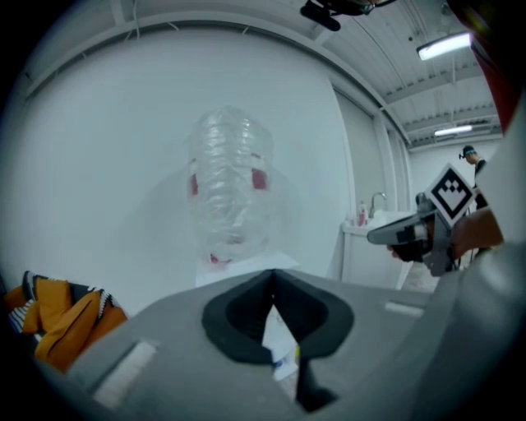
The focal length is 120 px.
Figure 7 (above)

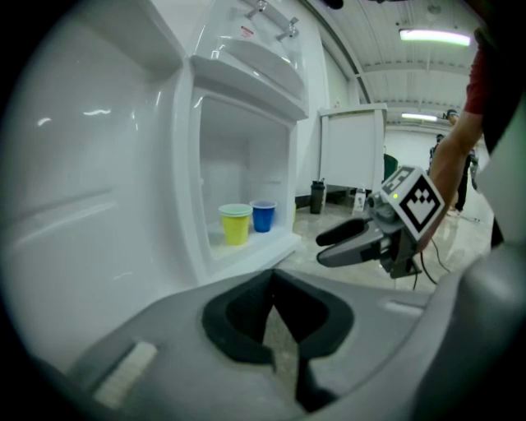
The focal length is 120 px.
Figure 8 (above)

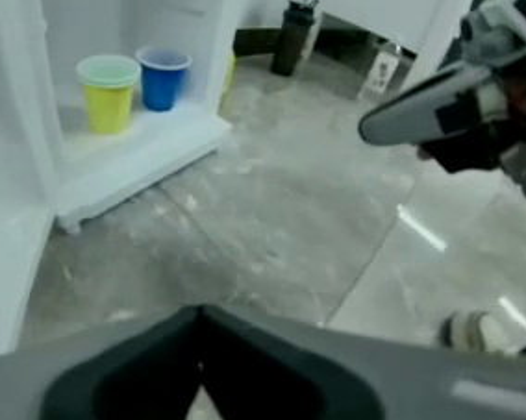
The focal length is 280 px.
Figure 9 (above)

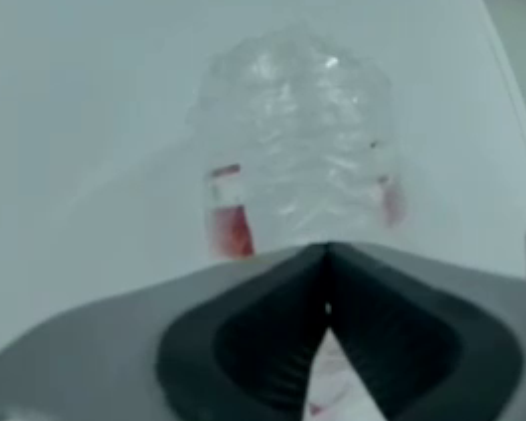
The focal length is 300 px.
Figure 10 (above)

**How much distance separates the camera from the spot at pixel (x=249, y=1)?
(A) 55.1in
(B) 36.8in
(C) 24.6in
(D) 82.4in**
C

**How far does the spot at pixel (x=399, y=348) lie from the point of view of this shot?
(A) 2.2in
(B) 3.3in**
B

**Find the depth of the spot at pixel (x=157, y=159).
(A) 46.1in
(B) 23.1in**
B

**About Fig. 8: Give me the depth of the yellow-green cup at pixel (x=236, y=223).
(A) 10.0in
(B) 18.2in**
A

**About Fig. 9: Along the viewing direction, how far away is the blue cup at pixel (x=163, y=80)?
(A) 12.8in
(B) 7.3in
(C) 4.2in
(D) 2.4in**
A

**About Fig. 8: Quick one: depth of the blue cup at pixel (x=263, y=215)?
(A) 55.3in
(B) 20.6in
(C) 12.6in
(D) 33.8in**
C

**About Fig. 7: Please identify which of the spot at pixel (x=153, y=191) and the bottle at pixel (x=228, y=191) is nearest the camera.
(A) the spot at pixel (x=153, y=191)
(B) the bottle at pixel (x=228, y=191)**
B

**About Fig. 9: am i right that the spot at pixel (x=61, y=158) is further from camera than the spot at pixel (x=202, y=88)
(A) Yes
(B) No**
B

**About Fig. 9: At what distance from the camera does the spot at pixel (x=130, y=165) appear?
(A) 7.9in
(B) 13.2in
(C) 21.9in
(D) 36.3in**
B

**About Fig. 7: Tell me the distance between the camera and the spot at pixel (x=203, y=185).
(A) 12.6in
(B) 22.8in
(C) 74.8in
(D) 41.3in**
A

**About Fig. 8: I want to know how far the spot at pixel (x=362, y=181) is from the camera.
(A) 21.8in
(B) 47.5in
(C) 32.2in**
C

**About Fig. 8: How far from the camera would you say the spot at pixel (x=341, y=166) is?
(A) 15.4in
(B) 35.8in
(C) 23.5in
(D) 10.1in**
B

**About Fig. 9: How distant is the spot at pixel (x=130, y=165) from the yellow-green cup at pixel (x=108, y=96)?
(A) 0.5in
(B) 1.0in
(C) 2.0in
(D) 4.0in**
D

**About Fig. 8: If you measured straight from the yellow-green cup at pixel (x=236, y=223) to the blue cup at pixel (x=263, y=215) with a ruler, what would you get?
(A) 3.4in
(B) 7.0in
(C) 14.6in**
A

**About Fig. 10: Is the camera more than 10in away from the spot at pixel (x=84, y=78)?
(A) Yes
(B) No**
A

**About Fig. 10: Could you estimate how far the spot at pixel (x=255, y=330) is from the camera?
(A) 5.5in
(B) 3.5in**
B

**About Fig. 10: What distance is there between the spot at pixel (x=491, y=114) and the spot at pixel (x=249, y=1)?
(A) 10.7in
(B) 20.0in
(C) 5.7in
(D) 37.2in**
D

